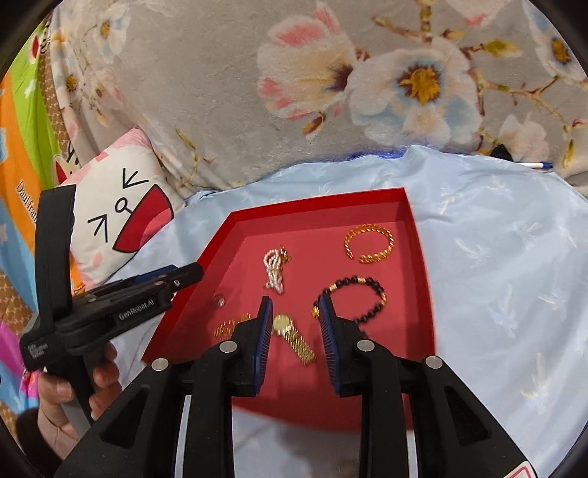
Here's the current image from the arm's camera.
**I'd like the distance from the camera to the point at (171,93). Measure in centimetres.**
Close to 34.0 cm.

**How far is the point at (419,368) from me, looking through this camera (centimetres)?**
Estimated at 6.6 cm.

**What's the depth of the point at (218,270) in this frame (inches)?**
11.4 in, roughly.

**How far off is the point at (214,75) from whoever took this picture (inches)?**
That's 11.9 in.

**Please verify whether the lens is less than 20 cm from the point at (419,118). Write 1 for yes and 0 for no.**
0

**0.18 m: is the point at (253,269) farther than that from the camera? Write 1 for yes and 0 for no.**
1

